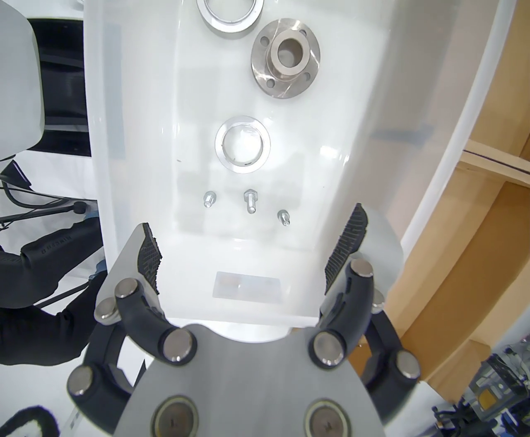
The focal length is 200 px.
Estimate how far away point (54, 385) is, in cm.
163.9
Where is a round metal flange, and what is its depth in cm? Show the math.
Position in the image: (282, 79)
Edges: (251, 58), (319, 58)
Size in the image = 319 - 251 = 68 px
True size ≈ 5.5 cm
Distance from the camera = focal length * true size / size in the image = 200 * 5.5 / 68 = 16.2 cm
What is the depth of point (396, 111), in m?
0.147
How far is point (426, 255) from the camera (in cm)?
25.1
